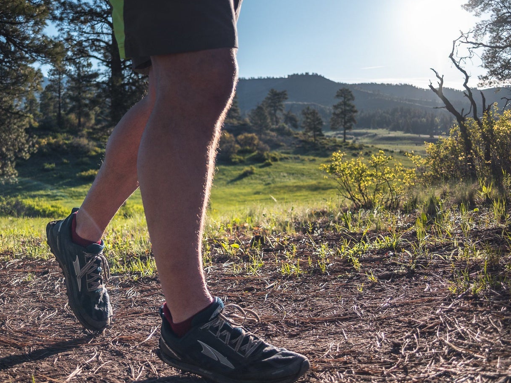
1. How long is the black running shoe at [229, 351]?
(A) 27.0 centimeters
(B) 14.7 centimeters
(C) 4.3 centimeters
(D) 8.0 centimeters
(A)
2. From the camera, how far is the black running shoe at [229, 351]?
(A) 99.4 centimeters
(B) 989.4 centimeters
(C) 459.9 centimeters
(D) 213.8 centimeters
(A)
